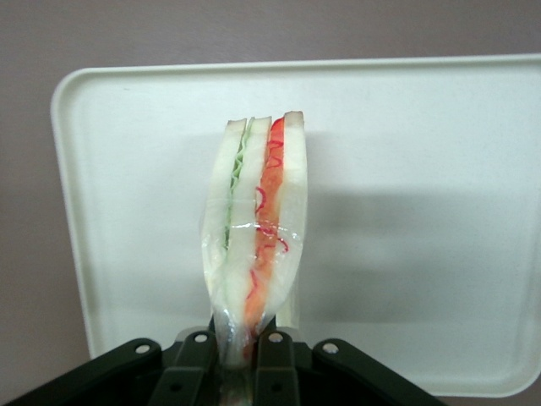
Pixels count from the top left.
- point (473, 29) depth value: 0.223 meters.
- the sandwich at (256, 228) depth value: 0.146 meters.
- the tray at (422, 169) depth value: 0.245 meters.
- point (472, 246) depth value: 0.256 meters.
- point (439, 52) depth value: 0.227 meters.
